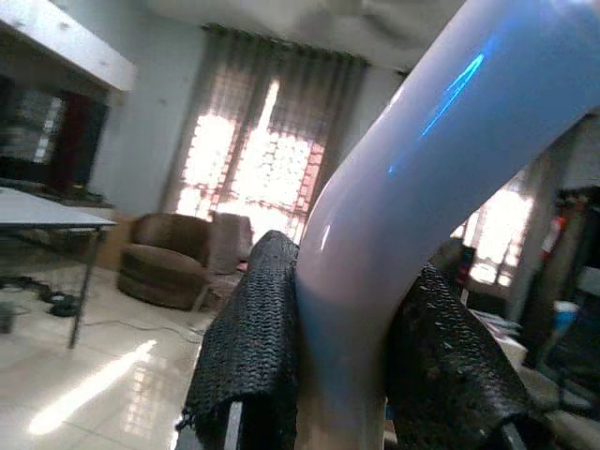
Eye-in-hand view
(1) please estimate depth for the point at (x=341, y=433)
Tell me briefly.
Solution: The point at (x=341, y=433) appears at a camera distance of 7.4 cm.
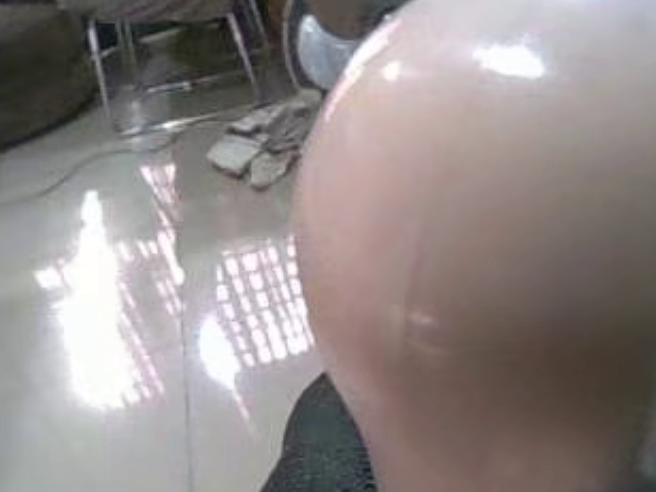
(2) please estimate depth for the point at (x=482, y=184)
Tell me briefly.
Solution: The point at (x=482, y=184) appears at a camera distance of 5.8 cm.
